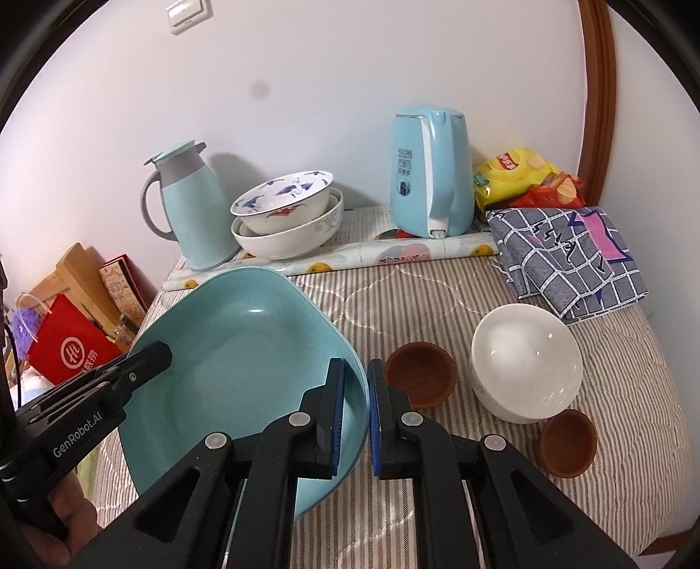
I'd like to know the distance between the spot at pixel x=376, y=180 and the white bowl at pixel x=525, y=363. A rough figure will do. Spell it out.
Four hundred twenty-one millimetres
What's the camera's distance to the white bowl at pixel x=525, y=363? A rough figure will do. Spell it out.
Two hundred thirty-eight millimetres
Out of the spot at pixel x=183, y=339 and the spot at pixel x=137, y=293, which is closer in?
The spot at pixel x=183, y=339
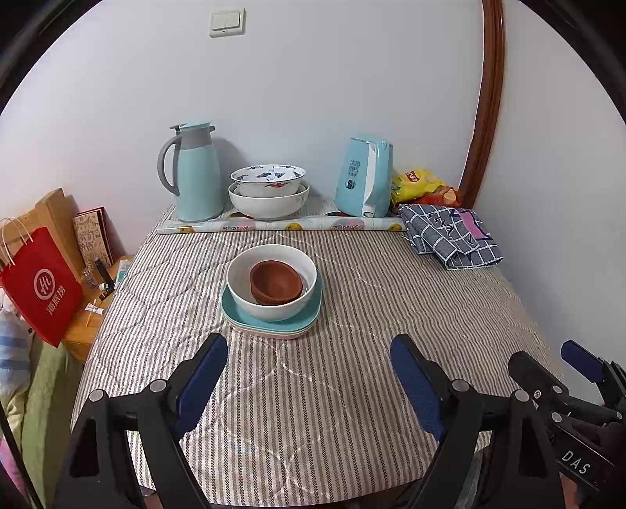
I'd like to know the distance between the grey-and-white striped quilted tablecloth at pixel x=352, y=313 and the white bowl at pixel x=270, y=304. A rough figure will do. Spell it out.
One hundred thirty-nine millimetres
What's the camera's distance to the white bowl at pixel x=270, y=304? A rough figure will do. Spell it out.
Three hundred millimetres
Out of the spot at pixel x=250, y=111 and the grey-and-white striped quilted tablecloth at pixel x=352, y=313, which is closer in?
The grey-and-white striped quilted tablecloth at pixel x=352, y=313
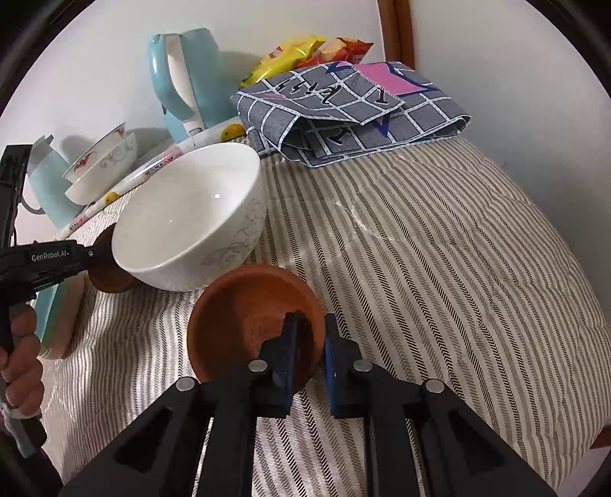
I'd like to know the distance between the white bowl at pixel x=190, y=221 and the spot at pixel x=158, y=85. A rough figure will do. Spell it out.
Two hundred twenty-two millimetres
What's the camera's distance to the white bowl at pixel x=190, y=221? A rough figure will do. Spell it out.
One hundred seventy-five millimetres
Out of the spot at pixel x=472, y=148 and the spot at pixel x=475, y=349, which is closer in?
The spot at pixel x=475, y=349
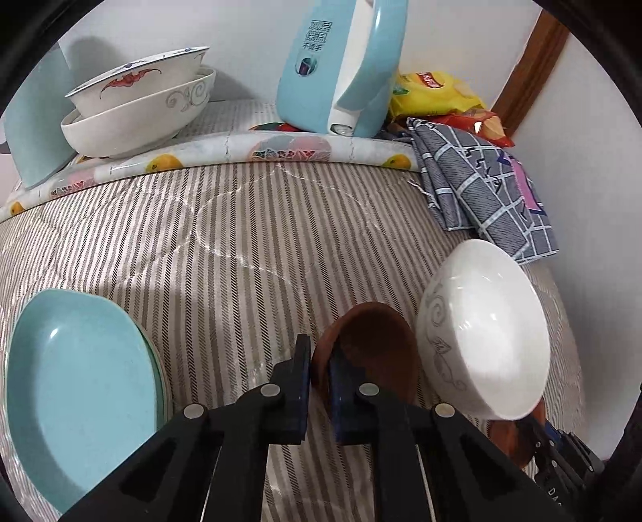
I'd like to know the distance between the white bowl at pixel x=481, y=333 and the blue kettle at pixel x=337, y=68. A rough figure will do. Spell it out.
Two hundred seventy-seven millimetres
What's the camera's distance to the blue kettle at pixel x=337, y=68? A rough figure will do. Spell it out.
One hundred seventy-nine millimetres
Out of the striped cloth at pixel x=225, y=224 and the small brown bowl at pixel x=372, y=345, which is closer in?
The small brown bowl
